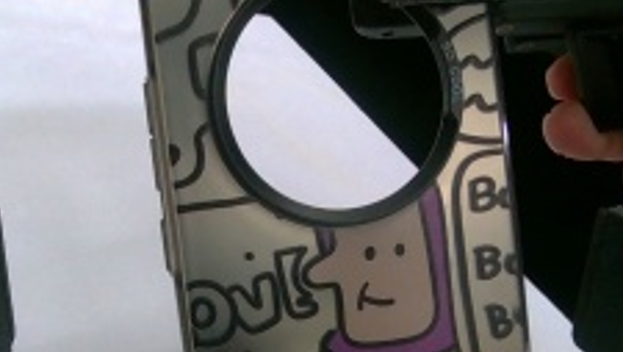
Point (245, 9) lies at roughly 13.0 cm from the camera.
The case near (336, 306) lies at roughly 13.2 cm from the camera.
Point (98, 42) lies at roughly 34.2 cm from the camera.
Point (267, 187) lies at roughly 13.0 cm from the camera.
